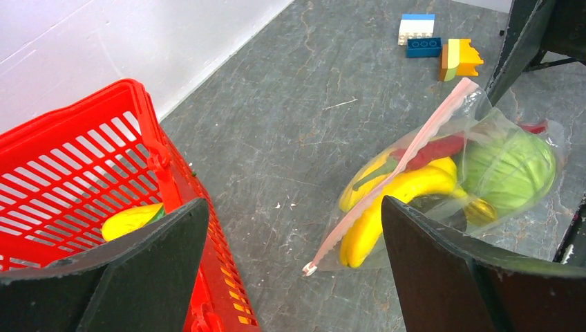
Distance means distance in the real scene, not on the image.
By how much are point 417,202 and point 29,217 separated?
1.808 feet

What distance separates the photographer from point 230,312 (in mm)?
284

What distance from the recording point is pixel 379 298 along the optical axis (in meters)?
0.40

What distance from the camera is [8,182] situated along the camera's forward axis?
361mm

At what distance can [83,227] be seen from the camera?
1.507 ft

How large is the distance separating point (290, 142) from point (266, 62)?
9.32 inches

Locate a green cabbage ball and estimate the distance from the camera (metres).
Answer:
[512, 162], 0.321 metres

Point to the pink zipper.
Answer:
[414,148]

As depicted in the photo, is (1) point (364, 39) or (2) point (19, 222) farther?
(1) point (364, 39)

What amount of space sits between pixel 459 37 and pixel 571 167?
0.32 m

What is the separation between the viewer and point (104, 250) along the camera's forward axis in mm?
84

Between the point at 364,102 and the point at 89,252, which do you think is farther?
the point at 364,102

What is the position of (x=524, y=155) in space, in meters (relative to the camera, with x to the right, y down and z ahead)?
(0.245, -0.012, 0.319)

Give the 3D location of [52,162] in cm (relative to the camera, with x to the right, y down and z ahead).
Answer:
(-33.2, -0.5, 40.0)

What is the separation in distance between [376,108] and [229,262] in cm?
36.8

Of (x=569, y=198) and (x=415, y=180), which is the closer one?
(x=415, y=180)

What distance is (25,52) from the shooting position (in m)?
0.46

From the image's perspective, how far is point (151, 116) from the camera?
320 millimetres

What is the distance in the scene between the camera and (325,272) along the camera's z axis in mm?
428
